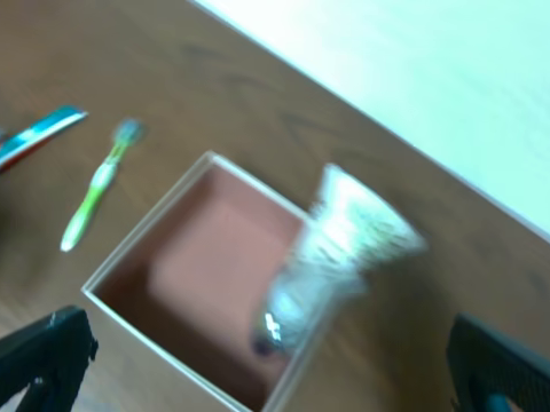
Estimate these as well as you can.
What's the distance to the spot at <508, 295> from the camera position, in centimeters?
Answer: roughly 51.8 cm
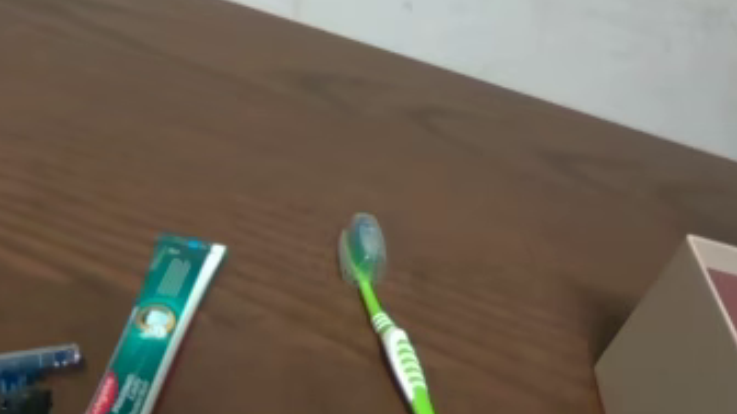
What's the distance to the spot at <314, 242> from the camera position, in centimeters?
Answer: roughly 38.5 cm
